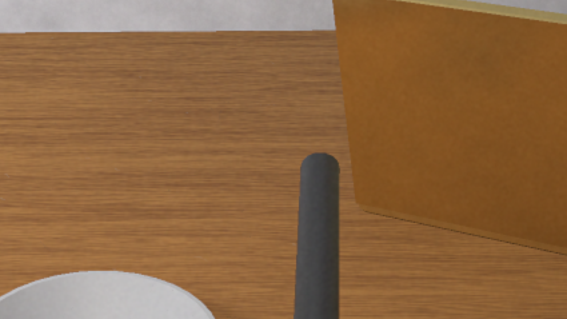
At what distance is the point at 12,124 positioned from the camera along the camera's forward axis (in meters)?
0.97

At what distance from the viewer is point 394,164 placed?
2.643 ft

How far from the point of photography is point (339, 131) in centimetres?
97.3

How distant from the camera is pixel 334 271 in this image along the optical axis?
1.943 ft

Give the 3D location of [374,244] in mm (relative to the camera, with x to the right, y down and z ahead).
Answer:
(62, 58, 817)

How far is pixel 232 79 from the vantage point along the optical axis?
3.486 ft

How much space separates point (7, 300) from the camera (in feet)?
2.31

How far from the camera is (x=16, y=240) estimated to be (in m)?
0.81

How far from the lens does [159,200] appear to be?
86.3cm

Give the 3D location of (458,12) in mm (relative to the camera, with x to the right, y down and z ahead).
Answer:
(99, -83, 684)

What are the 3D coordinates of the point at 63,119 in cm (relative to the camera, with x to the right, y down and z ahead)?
(-18.4, -3.4, 98.2)

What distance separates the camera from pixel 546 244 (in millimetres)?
812
